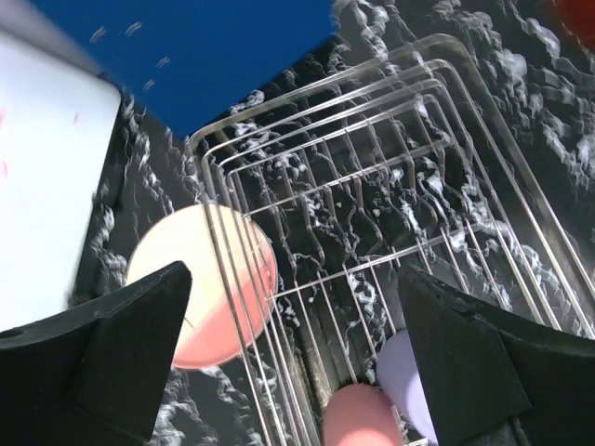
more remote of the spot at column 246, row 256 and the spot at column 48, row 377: the spot at column 246, row 256
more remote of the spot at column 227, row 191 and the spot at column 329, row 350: the spot at column 227, row 191
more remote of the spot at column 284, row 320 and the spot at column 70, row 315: the spot at column 284, row 320
